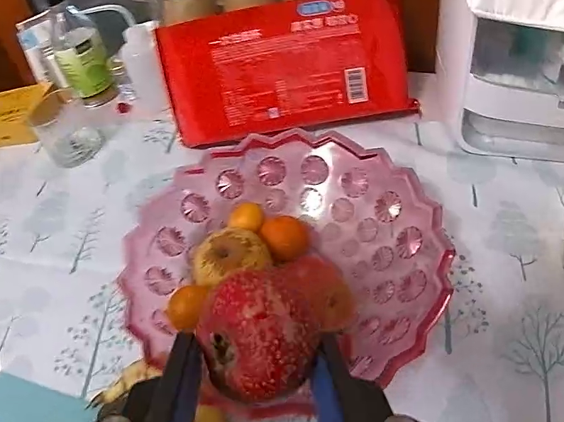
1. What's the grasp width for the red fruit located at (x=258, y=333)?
29 millimeters
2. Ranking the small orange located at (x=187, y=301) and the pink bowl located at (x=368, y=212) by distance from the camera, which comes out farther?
The pink bowl
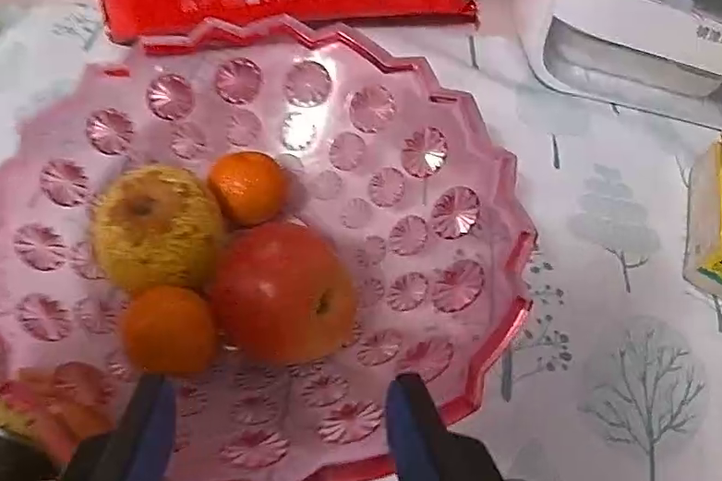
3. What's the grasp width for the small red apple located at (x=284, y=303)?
63 millimeters
